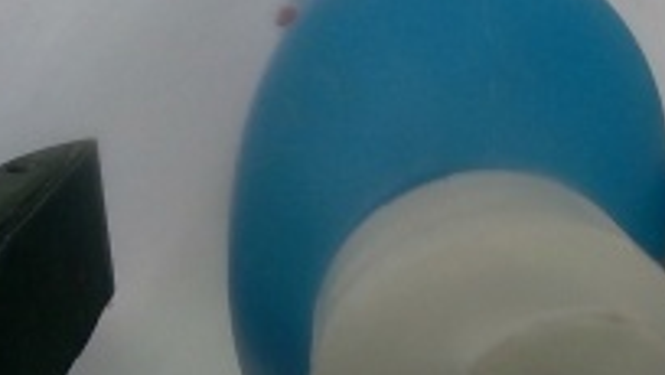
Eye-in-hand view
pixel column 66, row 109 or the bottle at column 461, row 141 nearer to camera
The bottle at column 461, row 141.
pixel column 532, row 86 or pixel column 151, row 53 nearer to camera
Pixel column 532, row 86.
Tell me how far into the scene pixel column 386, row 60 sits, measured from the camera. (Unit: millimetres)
Roughly 68 mm.
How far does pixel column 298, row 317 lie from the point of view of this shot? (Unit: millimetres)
Roughly 73 mm.
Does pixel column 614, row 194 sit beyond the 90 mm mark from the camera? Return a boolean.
False
